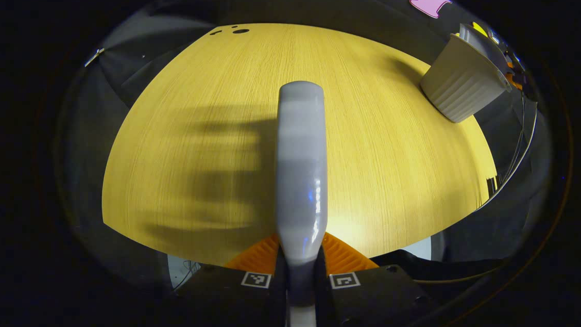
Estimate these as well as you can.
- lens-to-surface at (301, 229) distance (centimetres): 9.4
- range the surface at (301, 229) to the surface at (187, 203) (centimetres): 15.1
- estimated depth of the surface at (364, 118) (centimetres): 22.4
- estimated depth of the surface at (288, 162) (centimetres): 10.4
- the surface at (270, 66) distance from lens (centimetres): 25.0
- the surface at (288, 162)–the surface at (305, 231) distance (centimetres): 5.1
